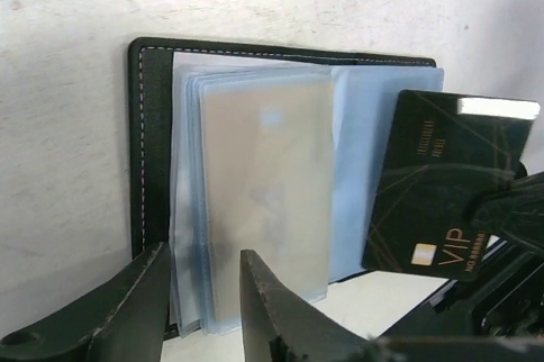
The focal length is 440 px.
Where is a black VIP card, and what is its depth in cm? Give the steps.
Position in the image: (455, 147)
Opposite edges: (429, 274), (470, 97)
Size in pixels = √((470 − 429)² + (274 − 97)²) = 182 px
True size ≈ 8.0 cm
Depth = focal length × true size ÷ size in pixels = 440 × 8.0 ÷ 182 = 19.3 cm
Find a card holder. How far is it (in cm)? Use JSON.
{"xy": [150, 63], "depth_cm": 13.6}
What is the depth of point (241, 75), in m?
0.149
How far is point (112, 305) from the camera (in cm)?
9.3
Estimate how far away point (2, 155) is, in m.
0.122
